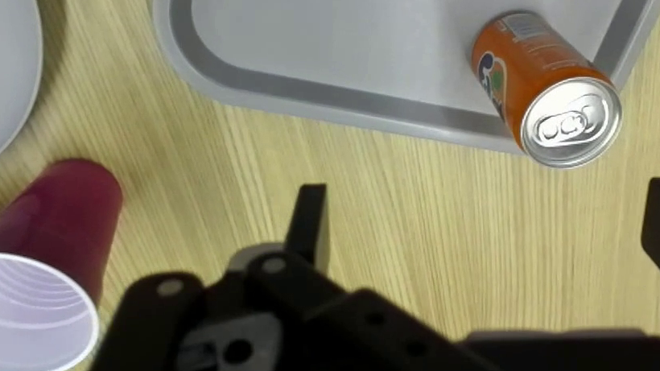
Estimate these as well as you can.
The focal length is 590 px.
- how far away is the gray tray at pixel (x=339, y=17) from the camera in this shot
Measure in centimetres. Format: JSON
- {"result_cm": 36.3}
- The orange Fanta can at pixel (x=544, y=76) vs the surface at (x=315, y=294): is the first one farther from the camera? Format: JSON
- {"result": true}
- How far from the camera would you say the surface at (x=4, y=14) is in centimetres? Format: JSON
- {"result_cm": 35.3}
